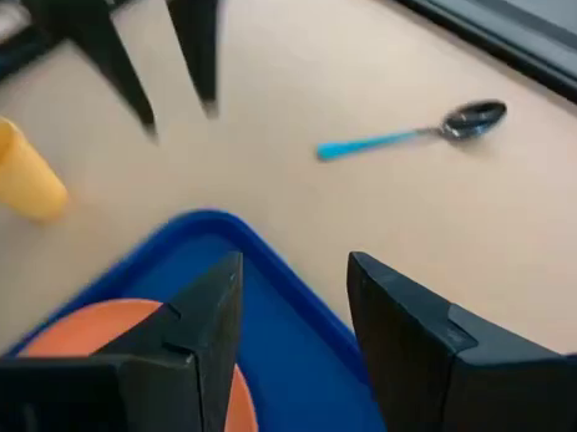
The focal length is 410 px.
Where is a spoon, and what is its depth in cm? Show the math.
Pixel: (418, 136)
Edge pixels: (322, 161), (506, 111)
Size in pixels = √((506 - 322)² + (161 - 111)²) = 191 px
Actual size ≈ 19.8 cm
Depth = focal length × actual size / size in pixels = 410 × 19.8 / 191 = 42.5 cm
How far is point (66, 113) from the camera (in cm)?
57.1
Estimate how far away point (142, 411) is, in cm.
3.7
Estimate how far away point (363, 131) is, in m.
0.48
